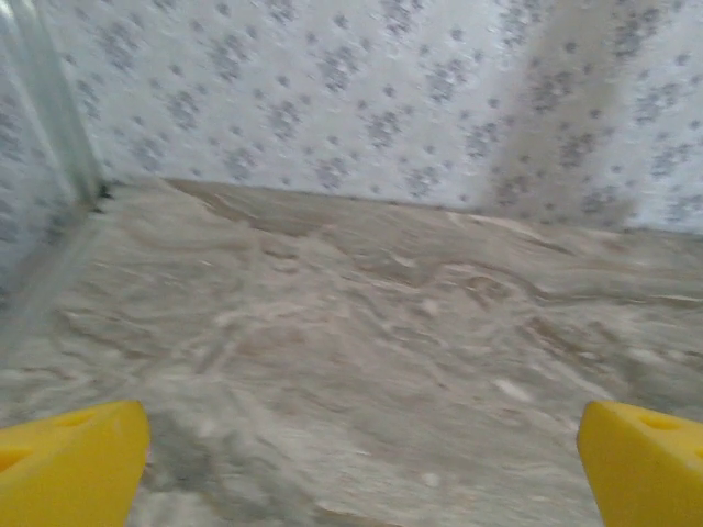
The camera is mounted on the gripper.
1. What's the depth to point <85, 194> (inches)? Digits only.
21.7
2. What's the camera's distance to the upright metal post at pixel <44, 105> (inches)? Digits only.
18.6
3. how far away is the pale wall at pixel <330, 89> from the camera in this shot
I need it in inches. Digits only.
18.6
